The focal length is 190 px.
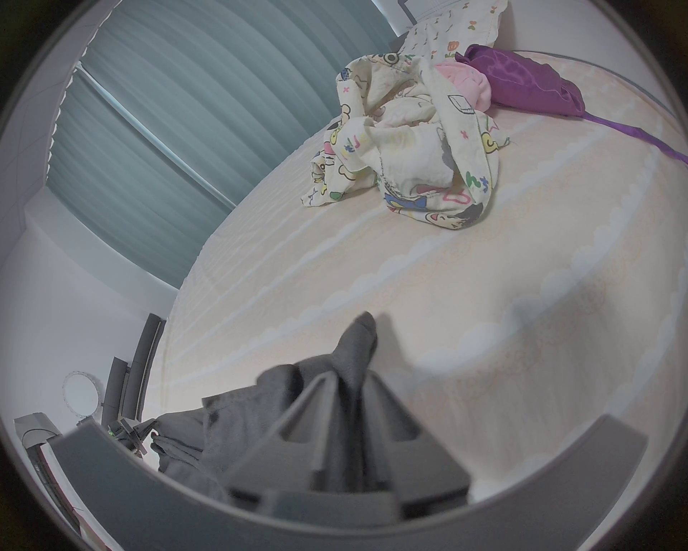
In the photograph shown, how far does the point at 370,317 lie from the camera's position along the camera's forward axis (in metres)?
0.13

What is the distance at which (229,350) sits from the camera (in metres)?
0.23

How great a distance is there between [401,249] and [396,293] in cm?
4.0

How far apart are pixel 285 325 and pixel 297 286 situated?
45 mm

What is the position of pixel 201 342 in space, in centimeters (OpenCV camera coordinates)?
(-29.2, 13.7, 31.2)

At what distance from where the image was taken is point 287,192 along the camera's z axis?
44.2 cm

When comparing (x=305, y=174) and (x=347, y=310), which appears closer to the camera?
(x=347, y=310)

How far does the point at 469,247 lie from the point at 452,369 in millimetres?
80

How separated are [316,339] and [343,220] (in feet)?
0.46

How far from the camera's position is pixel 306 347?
151mm

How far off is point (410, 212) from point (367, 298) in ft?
0.28

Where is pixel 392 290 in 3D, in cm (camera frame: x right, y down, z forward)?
(3.6, 1.1, 13.4)

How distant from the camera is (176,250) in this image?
5.172 feet

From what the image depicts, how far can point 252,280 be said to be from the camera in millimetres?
291

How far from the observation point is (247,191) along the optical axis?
4.423ft

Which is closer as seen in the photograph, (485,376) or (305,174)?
(485,376)

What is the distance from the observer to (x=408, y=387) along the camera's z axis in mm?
94

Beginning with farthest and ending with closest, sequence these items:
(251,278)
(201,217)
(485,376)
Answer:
(201,217), (251,278), (485,376)

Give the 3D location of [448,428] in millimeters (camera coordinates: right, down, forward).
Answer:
(54, 78, 71)

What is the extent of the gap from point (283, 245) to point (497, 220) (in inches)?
10.58

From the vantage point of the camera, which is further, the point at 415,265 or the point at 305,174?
the point at 305,174

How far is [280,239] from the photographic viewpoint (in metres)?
0.30

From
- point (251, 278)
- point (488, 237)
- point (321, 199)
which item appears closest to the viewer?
point (488, 237)
